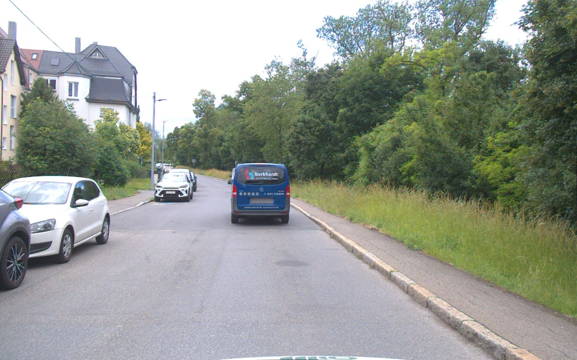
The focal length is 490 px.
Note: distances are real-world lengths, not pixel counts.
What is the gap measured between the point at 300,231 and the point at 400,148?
9.37 metres

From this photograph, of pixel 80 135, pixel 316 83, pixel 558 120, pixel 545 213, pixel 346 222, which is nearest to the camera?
pixel 545 213

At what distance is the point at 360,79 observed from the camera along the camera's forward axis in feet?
123

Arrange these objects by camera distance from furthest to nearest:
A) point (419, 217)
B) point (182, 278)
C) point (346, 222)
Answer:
point (346, 222) → point (419, 217) → point (182, 278)

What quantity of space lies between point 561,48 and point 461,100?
32.2 ft

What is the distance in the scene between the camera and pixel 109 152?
1263 inches

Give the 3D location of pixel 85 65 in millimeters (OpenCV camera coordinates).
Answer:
(-25454, -13049, 59332)

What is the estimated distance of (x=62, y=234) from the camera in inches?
322

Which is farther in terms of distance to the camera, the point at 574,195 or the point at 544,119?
the point at 544,119

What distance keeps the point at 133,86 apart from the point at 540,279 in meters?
68.9

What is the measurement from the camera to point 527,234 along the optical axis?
30.3 feet

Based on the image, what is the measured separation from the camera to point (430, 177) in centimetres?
1843

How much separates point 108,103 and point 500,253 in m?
57.1

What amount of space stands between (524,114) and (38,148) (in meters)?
22.4

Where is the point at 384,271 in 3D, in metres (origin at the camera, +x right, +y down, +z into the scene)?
(1.51, 1.49, 8.05)

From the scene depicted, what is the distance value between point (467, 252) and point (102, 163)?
2694 cm

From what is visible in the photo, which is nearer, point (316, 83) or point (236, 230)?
point (236, 230)

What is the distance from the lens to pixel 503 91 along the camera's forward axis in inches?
972

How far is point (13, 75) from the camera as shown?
47.6m

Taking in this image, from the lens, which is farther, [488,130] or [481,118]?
[481,118]

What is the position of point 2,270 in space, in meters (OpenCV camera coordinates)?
(-3.69, 1.14, 6.16)

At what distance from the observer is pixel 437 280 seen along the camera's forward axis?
685 cm

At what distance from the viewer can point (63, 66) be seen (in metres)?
61.3
